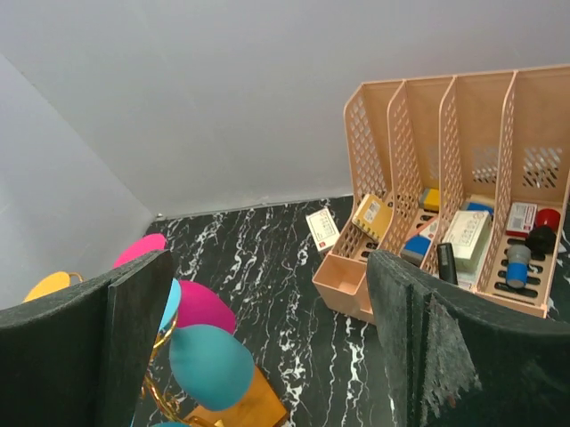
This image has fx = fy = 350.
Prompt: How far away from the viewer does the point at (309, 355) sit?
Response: Its depth is about 23.8 in.

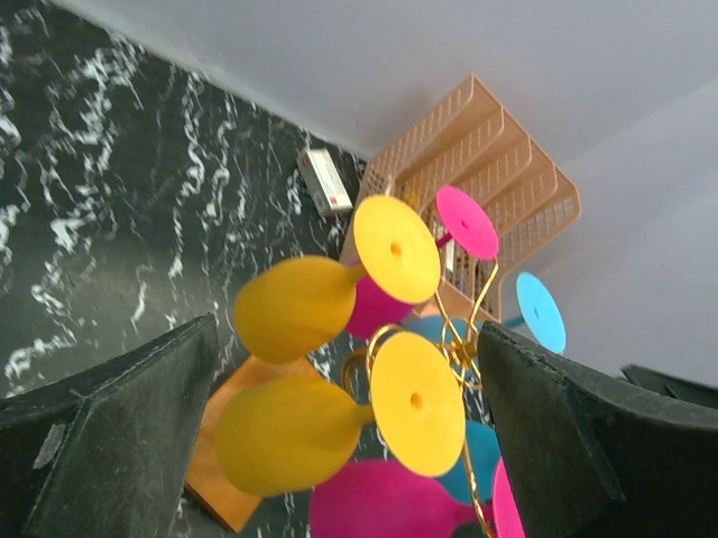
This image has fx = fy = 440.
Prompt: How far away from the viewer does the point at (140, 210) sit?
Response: Its depth is about 21.7 in.

